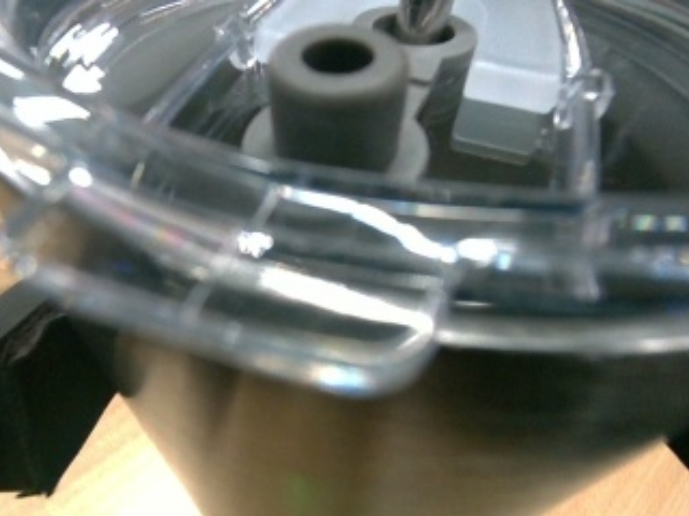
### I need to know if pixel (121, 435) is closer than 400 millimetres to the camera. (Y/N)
Y

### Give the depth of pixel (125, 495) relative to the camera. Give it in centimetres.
17 centimetres

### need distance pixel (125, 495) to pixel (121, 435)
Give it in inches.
1 inch

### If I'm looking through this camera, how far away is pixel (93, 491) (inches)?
7 inches

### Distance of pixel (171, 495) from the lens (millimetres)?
170 millimetres

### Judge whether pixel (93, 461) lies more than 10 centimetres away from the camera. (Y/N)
Y

